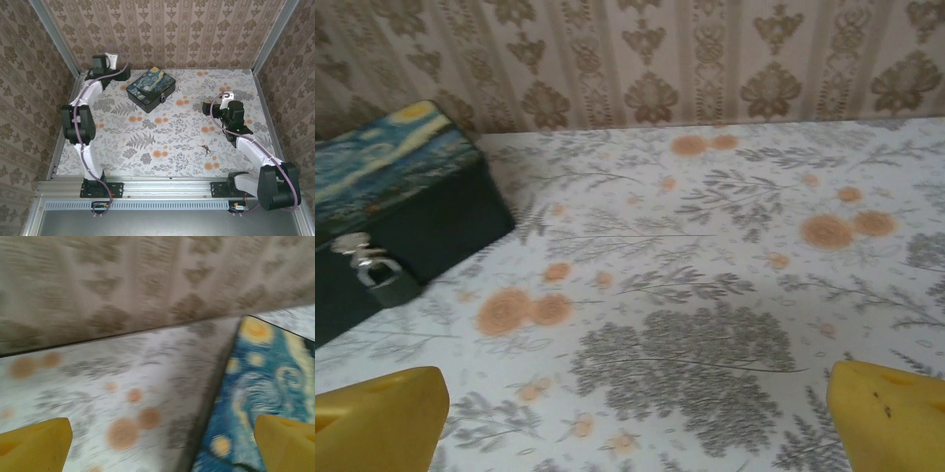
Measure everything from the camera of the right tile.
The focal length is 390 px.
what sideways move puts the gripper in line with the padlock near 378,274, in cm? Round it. It comes to 21 centimetres left.
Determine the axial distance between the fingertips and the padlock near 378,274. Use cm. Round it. 21 centimetres more.
